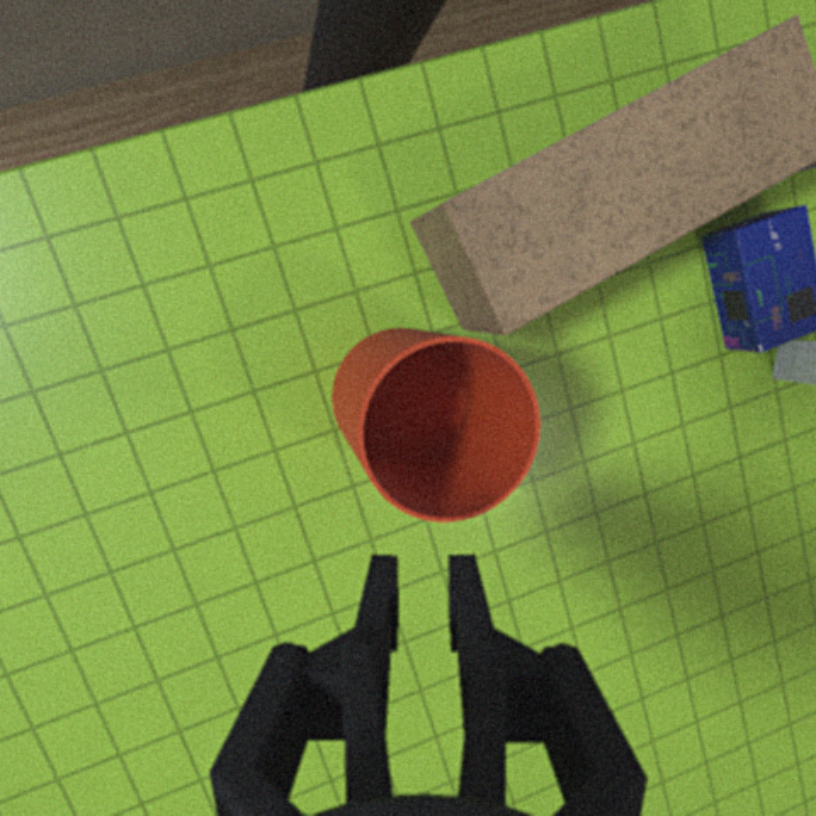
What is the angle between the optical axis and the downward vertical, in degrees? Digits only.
15
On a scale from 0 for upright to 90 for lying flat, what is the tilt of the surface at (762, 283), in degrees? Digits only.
90
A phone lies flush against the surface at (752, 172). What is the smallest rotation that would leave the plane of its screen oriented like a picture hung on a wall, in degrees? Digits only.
90
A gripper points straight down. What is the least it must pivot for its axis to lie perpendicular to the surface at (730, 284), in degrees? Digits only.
90
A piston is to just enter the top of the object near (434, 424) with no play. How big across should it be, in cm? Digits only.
6.1
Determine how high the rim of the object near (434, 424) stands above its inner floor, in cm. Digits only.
7.9
